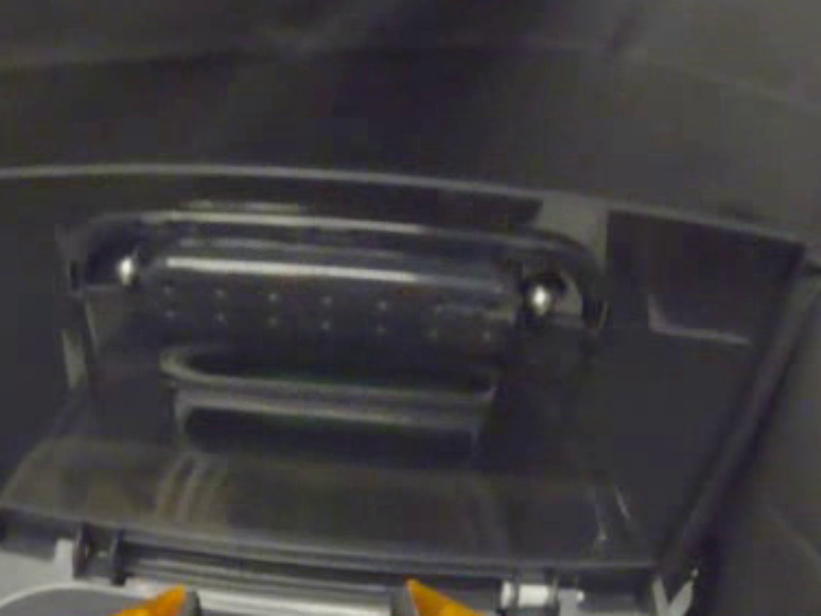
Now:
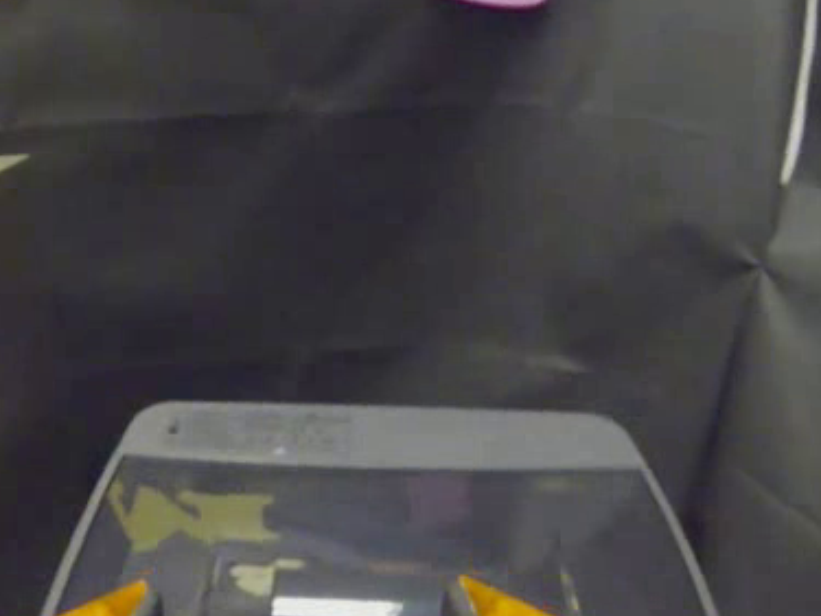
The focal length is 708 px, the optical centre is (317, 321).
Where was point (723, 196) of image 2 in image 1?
[795, 177]
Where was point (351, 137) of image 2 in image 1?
[339, 83]
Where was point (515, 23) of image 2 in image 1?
out of view
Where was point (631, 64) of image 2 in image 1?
[691, 8]
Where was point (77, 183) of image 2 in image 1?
[16, 139]
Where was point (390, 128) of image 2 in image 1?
[388, 73]
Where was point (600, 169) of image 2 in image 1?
[647, 133]
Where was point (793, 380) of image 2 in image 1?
out of view
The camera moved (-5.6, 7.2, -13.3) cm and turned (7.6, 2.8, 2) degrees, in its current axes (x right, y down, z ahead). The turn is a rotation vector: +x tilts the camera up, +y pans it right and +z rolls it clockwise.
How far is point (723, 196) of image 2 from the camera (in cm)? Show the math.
Match in image 1: (795, 177)
Lens distortion: too large to triangulate
Estimated depth ≈ 69.9 cm
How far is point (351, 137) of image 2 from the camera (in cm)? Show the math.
Match in image 1: (339, 83)
Lens distortion: too large to triangulate
Estimated depth ≈ 77.6 cm
